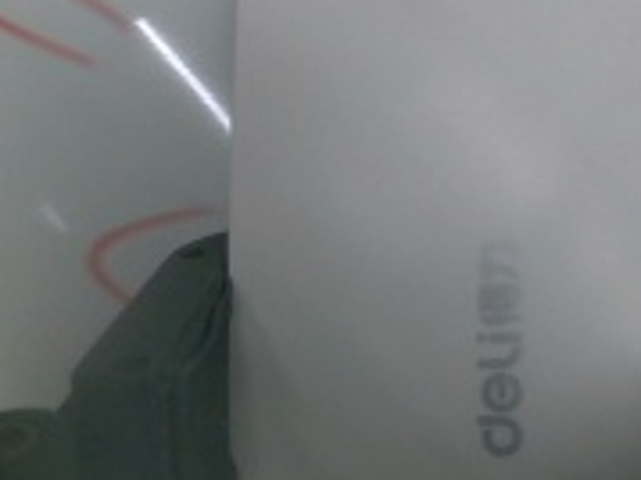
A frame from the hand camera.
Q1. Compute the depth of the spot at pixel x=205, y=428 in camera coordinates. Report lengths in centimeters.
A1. 7.5 centimetres.

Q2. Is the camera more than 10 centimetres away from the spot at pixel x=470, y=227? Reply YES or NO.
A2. NO.

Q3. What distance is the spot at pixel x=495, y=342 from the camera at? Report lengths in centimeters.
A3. 7.6 centimetres.

